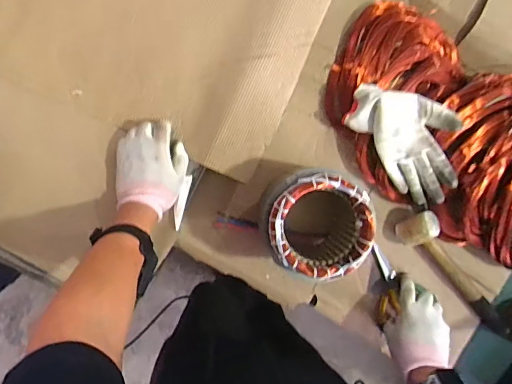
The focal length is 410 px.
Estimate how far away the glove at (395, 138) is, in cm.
62.7
